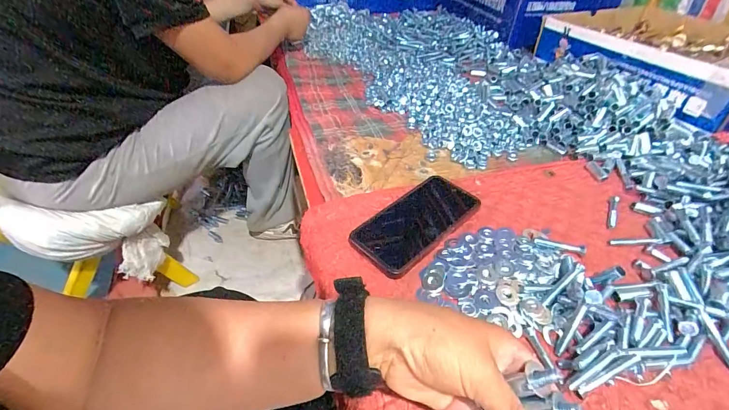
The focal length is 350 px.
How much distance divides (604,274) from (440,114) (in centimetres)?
34.9

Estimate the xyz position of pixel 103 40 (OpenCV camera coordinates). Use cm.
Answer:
(-40.2, -25.3, 54.6)

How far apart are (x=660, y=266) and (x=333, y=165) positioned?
0.416 m

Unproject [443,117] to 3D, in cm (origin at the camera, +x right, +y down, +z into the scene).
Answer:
(13.3, -14.7, 59.6)

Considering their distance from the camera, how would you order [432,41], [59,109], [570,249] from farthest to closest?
[432,41] → [59,109] → [570,249]

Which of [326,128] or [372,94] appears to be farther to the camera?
[372,94]

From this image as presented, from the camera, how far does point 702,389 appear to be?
1.005ft

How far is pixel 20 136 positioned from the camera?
0.560 meters

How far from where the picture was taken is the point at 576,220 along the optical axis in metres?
0.451

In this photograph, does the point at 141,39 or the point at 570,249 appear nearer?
the point at 570,249

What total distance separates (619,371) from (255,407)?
0.966 feet

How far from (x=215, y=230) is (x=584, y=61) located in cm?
98.6

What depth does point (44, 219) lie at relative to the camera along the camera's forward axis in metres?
0.611

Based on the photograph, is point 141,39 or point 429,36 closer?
point 141,39

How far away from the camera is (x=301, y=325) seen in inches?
9.32

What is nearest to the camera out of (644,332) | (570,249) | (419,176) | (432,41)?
(644,332)

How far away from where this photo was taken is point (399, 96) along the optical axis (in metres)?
0.674

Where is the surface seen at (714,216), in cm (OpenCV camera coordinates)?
(41.5, 1.3, 42.0)

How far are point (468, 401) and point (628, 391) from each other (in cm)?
16.8

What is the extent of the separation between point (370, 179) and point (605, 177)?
33.8 cm

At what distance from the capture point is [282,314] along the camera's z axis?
0.803 ft

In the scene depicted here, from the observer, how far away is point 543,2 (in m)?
0.862

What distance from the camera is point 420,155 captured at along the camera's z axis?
0.547 metres
